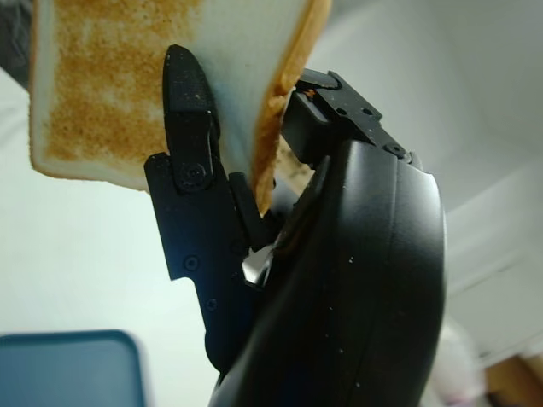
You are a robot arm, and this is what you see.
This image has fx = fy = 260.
<question>what's the gap in depth from the spot at pixel (104,194) to the spot at pixel (450,13)</question>
<answer>Approximately 1.93 m</answer>
<question>Give me the depth of the spot at pixel (426,80).</question>
<answer>Approximately 2.80 m</answer>
<question>depth from camera for the spot at pixel (37,378)</question>
<answer>Approximately 0.22 m</answer>
<question>How far are the spot at pixel (179,224) and the spot at pixel (427,98) from each other?</question>
<answer>Approximately 3.51 m</answer>
<question>So how far away from us is the spot at pixel (394,37) in this picture?</question>
<answer>Approximately 2.70 m</answer>
<question>Let me know the depth of the spot at pixel (427,98).</question>
<answer>Approximately 2.88 m</answer>
<question>Is the spot at pixel (179,224) less than 0.2 m away from where the picture was taken? (Y/N)</question>
<answer>Y</answer>
